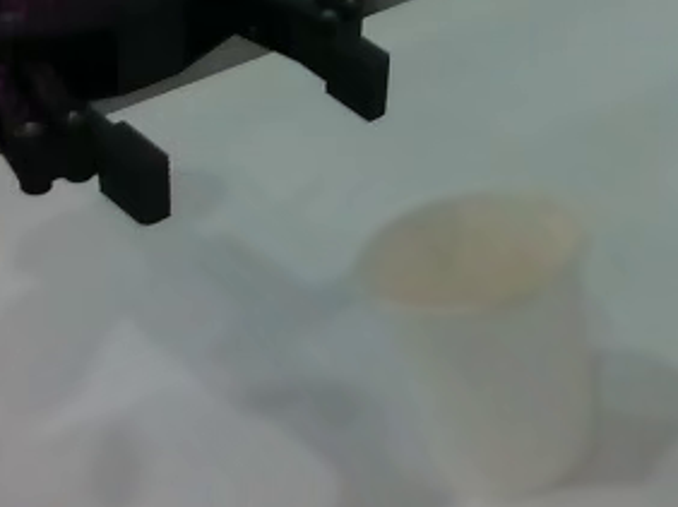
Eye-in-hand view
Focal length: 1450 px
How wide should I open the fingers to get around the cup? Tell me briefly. I'd say 60 mm.
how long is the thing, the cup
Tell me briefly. My estimate is 103 mm.
